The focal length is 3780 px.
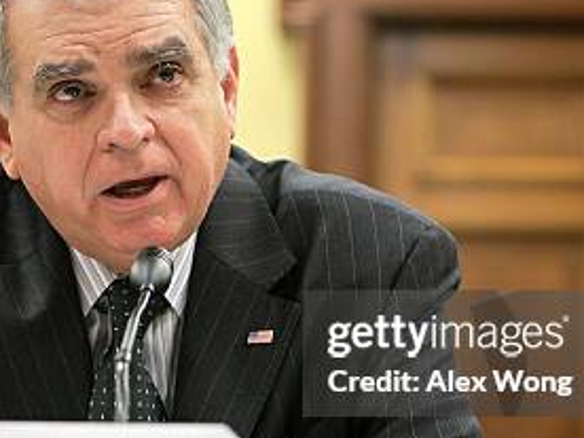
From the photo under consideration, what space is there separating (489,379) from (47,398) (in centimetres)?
84

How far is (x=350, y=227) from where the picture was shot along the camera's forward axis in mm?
4691

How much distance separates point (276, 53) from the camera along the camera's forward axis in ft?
30.1

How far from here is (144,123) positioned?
4391 millimetres

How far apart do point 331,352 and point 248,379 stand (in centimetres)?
42

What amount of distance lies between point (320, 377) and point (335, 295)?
0.46 m

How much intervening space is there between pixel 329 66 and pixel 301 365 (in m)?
4.63

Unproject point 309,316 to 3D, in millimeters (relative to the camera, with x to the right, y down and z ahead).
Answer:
(21, 115, 4483)

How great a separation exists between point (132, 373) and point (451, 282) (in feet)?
1.46

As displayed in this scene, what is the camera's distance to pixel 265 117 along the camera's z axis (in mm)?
9134

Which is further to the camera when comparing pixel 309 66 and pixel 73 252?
pixel 309 66

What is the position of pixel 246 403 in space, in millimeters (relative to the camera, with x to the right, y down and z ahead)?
(-53, 215, 4419)

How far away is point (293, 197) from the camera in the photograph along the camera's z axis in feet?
15.8

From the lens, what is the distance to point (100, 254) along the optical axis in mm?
4695

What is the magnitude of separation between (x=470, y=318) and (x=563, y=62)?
541cm

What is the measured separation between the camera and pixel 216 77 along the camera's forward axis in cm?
457

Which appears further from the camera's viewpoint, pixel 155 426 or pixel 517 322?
pixel 517 322

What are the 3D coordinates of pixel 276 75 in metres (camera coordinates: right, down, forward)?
(-0.04, -0.35, 9.18)

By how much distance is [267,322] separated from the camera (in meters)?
4.56

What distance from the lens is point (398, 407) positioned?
13.6ft

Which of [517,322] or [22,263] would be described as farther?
[22,263]

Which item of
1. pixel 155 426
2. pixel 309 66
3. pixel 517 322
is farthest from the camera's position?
pixel 309 66

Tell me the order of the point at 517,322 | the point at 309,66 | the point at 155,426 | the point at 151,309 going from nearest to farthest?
the point at 155,426 < the point at 517,322 < the point at 151,309 < the point at 309,66
